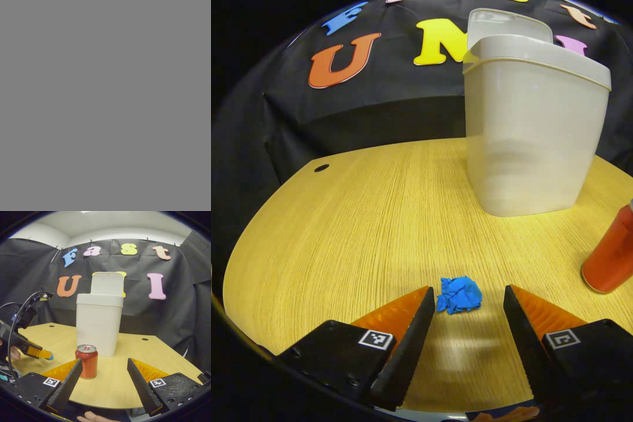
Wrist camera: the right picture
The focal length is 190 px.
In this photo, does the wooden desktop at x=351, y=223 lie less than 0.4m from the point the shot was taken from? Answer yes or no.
Yes
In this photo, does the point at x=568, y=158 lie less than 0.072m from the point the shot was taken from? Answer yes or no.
No
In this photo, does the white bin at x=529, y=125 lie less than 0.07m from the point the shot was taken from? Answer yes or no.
No
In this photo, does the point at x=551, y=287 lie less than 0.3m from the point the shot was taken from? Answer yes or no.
Yes
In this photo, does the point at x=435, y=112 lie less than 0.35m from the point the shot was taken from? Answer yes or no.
No
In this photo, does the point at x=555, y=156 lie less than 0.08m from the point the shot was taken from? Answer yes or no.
No
